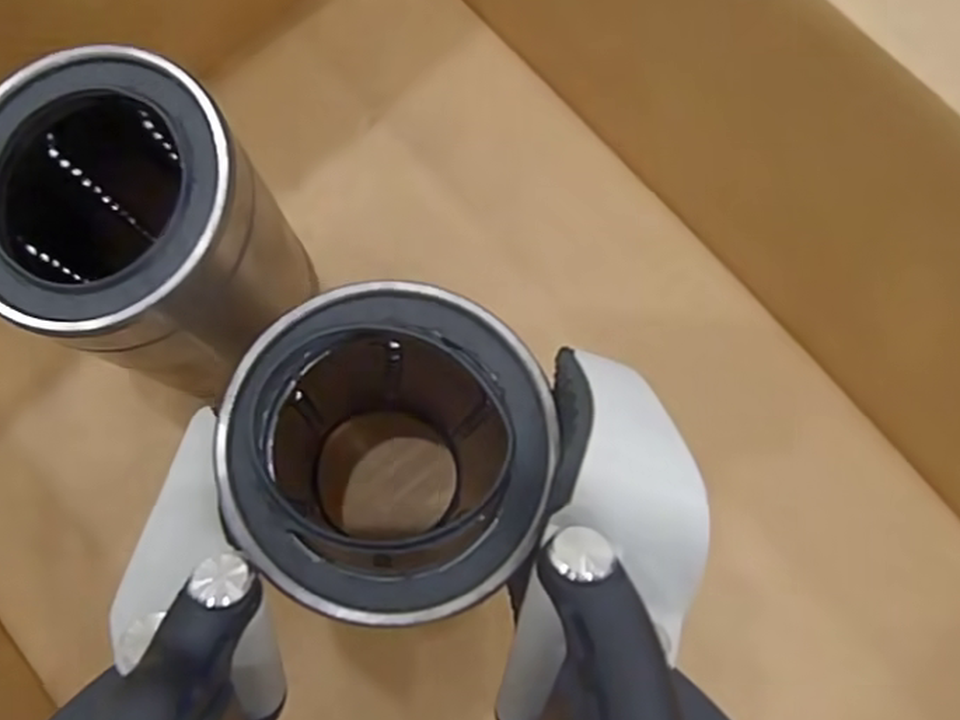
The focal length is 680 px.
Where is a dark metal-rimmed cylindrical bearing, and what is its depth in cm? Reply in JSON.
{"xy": [111, 220], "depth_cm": 13.6}
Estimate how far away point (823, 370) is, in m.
0.17
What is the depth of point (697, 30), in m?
0.13
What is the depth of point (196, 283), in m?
0.11
